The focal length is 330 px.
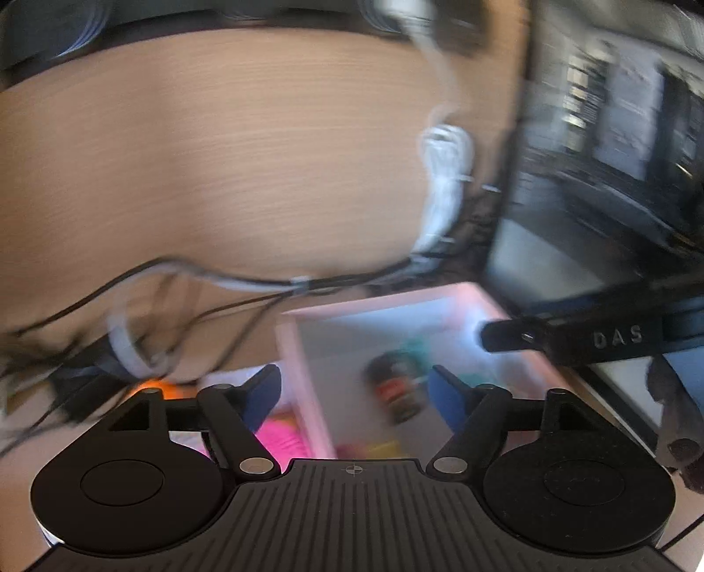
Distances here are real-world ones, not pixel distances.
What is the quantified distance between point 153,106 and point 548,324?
310 millimetres

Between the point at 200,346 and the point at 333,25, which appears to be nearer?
the point at 333,25

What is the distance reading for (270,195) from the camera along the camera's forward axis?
0.298m

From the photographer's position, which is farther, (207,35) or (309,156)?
(309,156)

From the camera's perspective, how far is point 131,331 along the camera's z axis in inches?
11.34

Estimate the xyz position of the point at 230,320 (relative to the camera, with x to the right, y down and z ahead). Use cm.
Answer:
(-13.2, 3.3, 34.0)

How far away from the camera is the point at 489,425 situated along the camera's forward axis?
0.237 feet

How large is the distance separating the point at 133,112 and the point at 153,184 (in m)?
0.068

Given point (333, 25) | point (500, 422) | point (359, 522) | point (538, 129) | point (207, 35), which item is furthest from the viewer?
point (538, 129)

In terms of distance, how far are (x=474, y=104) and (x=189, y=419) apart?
1.366 ft

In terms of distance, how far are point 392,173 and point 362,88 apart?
102 millimetres

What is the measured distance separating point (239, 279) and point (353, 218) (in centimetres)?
13.9

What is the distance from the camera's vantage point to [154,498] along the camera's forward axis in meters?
0.046

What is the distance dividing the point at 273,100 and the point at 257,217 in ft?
0.370

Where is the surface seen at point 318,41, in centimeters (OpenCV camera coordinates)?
(-3.0, -22.1, 23.0)

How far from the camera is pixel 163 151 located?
227 mm

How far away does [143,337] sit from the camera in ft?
0.960

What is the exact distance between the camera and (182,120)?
0.220 meters

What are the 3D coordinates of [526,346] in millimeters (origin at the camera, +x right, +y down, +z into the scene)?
(86, 28, 145)

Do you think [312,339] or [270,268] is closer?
[312,339]

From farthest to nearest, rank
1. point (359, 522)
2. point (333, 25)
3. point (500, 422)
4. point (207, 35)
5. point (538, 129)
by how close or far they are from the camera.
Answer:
point (538, 129) > point (333, 25) > point (207, 35) > point (500, 422) > point (359, 522)

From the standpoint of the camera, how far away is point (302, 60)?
0.774 ft

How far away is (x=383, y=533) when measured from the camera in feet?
0.142
